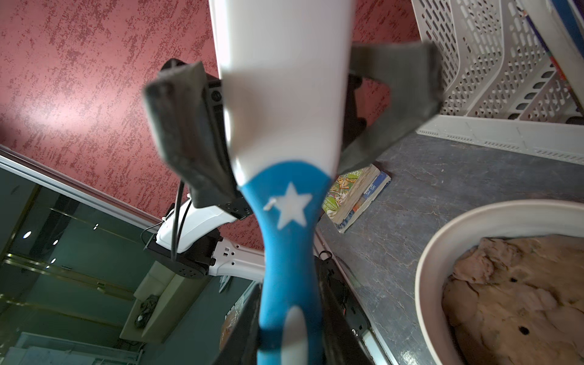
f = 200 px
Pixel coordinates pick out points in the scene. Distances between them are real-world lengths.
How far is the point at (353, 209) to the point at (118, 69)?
~706 millimetres

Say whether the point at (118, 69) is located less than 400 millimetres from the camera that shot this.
no

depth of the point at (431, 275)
That's 269 millimetres.

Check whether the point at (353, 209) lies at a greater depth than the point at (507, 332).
yes

